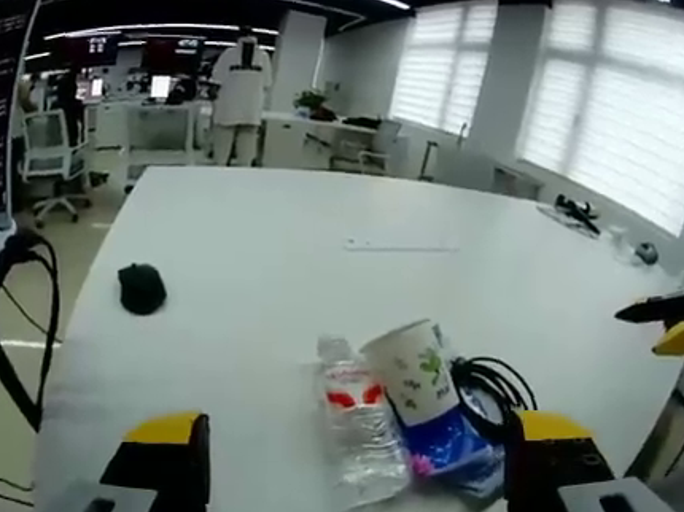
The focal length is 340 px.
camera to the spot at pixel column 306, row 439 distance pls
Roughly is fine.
0.27 metres.
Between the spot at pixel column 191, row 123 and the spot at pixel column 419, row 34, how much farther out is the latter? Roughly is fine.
2.06 metres.
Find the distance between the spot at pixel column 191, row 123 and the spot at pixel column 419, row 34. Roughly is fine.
3.84 metres.
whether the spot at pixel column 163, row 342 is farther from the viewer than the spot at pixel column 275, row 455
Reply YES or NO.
YES.
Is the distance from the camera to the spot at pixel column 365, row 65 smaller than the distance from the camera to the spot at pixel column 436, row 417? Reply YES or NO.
NO.
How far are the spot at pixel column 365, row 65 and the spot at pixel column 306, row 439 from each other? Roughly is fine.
6.37 metres.
